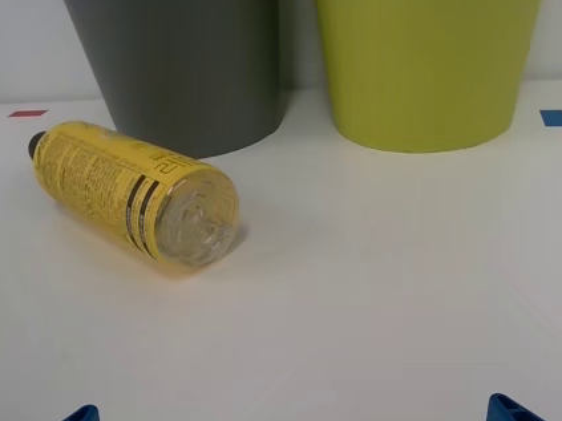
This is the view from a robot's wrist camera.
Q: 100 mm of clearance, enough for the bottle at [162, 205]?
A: yep
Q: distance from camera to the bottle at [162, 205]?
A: 277 mm or so.
